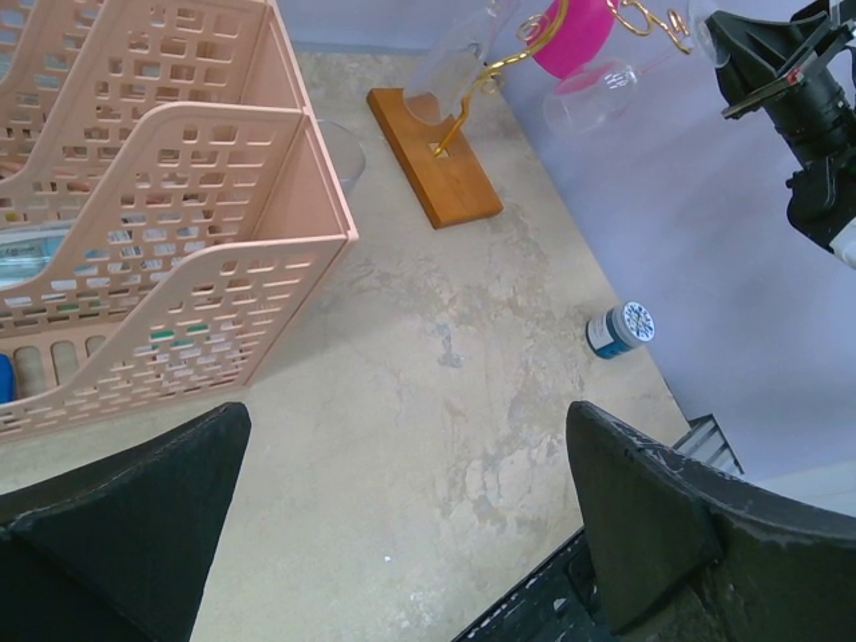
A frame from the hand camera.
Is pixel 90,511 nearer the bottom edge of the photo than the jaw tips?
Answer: Yep.
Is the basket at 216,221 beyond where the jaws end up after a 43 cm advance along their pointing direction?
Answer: Nope.
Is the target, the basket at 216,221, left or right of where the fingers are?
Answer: My answer: left.
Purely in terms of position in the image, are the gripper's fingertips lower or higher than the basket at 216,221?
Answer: In the image, the gripper's fingertips appear lower than the basket at 216,221.
